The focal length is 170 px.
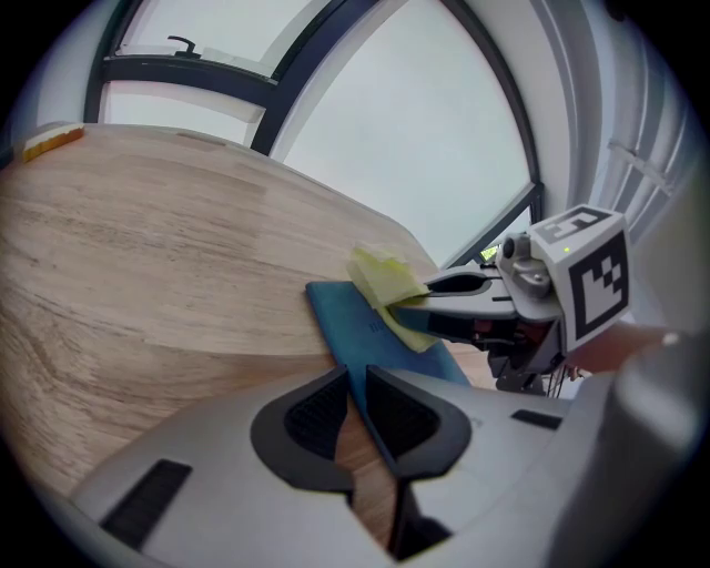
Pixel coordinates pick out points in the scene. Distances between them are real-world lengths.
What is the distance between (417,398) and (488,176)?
1.399 m

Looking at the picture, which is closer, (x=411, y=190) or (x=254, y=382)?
(x=254, y=382)

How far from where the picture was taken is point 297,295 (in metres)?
0.130

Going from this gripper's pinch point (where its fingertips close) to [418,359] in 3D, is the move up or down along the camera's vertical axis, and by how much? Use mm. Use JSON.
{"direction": "down", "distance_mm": 21}

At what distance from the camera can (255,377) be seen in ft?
0.252

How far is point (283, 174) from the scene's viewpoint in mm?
284

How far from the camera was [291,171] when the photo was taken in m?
0.319

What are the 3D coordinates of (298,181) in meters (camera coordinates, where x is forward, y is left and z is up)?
(0.302, 0.112, 0.207)

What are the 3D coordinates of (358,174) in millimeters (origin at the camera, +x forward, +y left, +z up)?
(730, -23, 527)

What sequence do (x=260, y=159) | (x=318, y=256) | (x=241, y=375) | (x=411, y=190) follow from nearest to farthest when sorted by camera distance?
1. (x=241, y=375)
2. (x=318, y=256)
3. (x=260, y=159)
4. (x=411, y=190)

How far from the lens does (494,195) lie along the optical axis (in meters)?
0.960

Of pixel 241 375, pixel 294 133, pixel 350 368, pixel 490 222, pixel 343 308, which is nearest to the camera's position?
pixel 241 375

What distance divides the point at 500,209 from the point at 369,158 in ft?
4.016

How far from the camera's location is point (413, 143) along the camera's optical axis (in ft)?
2.112

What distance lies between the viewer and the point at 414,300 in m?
0.138

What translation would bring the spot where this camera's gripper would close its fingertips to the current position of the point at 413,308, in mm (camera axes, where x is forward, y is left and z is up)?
(20, -40, 33)

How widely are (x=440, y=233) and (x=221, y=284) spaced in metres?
1.350

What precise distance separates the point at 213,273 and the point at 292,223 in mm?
117

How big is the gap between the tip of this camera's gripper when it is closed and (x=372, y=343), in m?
0.022

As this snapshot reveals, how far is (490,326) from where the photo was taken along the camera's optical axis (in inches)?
3.92

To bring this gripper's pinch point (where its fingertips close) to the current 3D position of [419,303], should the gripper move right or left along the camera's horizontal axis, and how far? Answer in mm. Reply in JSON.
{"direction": "right", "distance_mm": 46}

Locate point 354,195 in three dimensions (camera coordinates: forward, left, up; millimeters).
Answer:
(813, -2, 455)

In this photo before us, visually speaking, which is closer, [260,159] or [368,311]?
[368,311]

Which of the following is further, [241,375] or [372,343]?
[372,343]

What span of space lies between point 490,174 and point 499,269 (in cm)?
126.5

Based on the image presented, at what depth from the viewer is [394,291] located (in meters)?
0.136

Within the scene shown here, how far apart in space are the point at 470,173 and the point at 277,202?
117.2 cm
